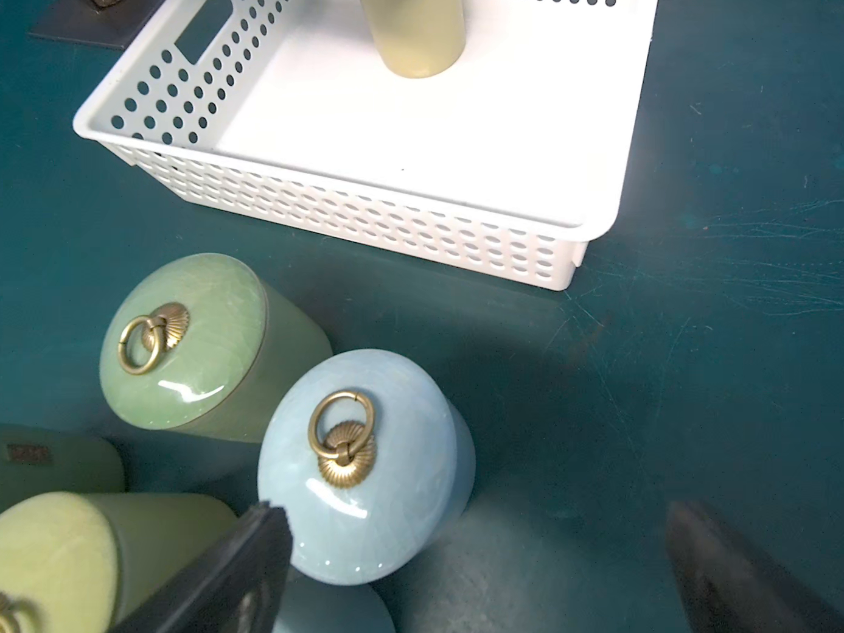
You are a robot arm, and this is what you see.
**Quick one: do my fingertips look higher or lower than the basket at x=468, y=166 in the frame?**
lower

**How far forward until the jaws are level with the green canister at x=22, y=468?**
about 8.2 centimeters

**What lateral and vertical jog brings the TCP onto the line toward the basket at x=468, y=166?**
left: 0.4 centimeters, up: 3.4 centimeters

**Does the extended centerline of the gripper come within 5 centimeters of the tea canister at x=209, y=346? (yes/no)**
no

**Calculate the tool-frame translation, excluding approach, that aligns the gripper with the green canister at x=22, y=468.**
left: 22.2 centimeters, down: 7.0 centimeters

